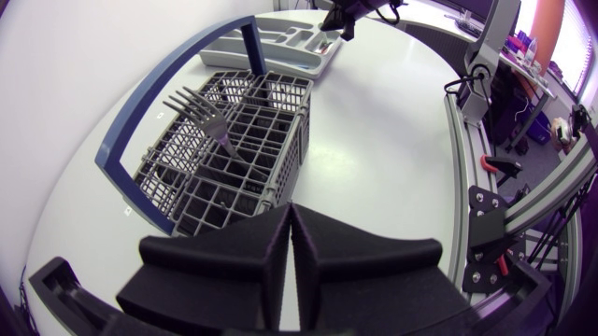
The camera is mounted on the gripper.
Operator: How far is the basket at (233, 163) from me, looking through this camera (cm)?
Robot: 18.6 centimeters
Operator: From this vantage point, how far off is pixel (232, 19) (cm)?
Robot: 16.9 centimeters
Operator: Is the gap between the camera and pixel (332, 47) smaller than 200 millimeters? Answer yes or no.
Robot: no
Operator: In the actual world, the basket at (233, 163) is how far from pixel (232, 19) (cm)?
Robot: 13.9 centimeters
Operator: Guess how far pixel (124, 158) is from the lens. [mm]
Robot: 352 millimeters
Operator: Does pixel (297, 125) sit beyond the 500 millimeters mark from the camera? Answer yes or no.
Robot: no
